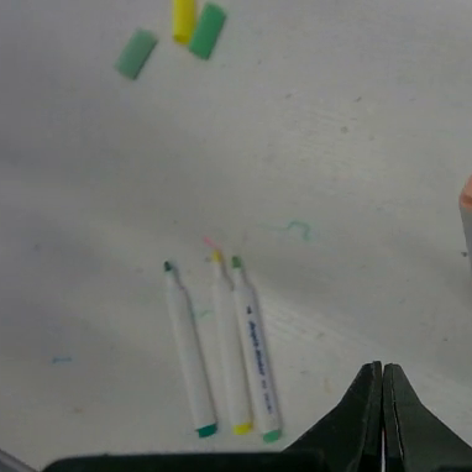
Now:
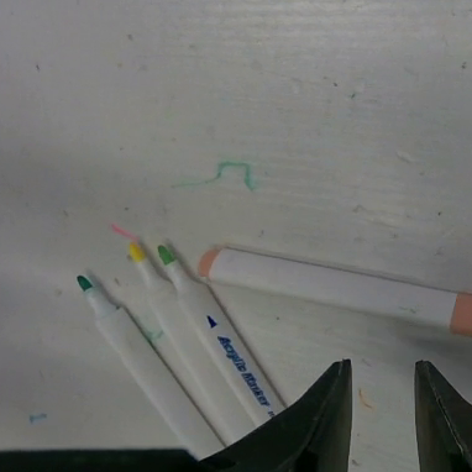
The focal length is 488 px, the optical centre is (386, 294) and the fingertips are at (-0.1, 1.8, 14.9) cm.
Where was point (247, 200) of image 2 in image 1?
[301, 246]
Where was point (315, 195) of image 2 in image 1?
[343, 254]
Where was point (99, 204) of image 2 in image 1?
[202, 222]
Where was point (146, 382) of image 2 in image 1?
[182, 341]
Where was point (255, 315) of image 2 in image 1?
[278, 313]
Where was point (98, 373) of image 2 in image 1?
[138, 332]
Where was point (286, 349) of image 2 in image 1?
[290, 338]
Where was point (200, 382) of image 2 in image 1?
[222, 350]
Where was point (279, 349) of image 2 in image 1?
[284, 338]
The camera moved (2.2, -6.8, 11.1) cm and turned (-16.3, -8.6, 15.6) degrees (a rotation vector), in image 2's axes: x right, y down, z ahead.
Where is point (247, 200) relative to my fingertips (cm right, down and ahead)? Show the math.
Same point in image 1: (301, 246)
Lens distortion: small
With the camera's turn undone = (301, 246) rotated by (16.3, 8.6, -15.6) degrees = (342, 118)
Parallax in x = 342 - 247 = 95 px
Pixels from centre = 342 - 386 = -44 px
Depth = (focal length * move right - pixels from centre * move ahead) / parallax = (488 * 2.2 - (-44) * 11.1) / 95 = (1073.6 - (-488.4)) / 95 = 1562 / 95 = 16.4 cm
Right of the camera = (x - centre x) * depth / focal length = (247 - 386) * 16.4 / 488 = -4.7 cm
Down from the camera = (y - centre y) * depth / focal length = (200 - 294) * 16.4 / 488 = -3.2 cm
From the fingertips = (right, down, depth) - fingertips = (-4.7, -3.2, 16.4) - (-0.1, 1.8, 14.9) = (-4.6, -5.0, 1.5) cm
Between the fingers? no
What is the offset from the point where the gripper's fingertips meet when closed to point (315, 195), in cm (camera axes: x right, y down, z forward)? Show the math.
Same point in image 1: (343, 254)
Lens distortion: small
With the camera's turn undone = (343, 254) rotated by (16.3, 8.6, -15.6) degrees = (386, 113)
Parallax in y = 113 - 195 = -82 px
Pixels from centre = 113 - 294 = -181 px
Depth = (focal length * move down - pixels from centre * move ahead) / parallax = (488 * (-6.8) - (-181) * 11.1) / (-82) = (-3318.4 - (-2009.1)) / (-82) = -1309.3 / (-82) = 16.0 cm
Right of the camera = (x - centre x) * depth / focal length = (315 - 386) * 16.0 / 488 = -2.3 cm
Down from the camera = (y - centre y) * depth / focal length = (195 - 294) * 16.0 / 488 = -3.2 cm
From the fingertips = (right, down, depth) - fingertips = (-2.3, -3.2, 16.0) - (-0.1, 1.8, 14.9) = (-2.2, -5.0, 1.1) cm
Between the fingers? no
